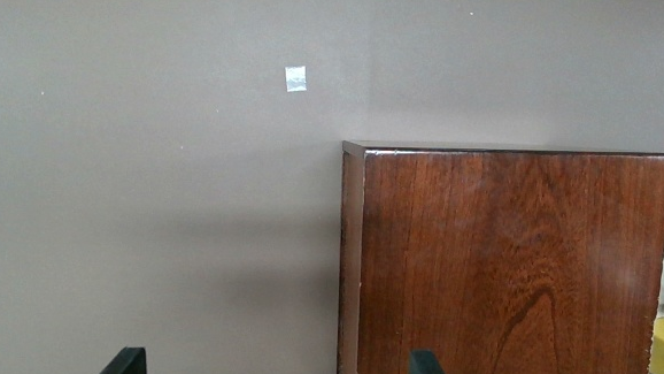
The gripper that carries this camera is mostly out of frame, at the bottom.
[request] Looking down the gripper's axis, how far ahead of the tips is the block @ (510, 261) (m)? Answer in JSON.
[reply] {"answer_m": 0.205}
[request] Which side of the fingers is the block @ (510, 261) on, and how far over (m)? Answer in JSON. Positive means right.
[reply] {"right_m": 0.181}
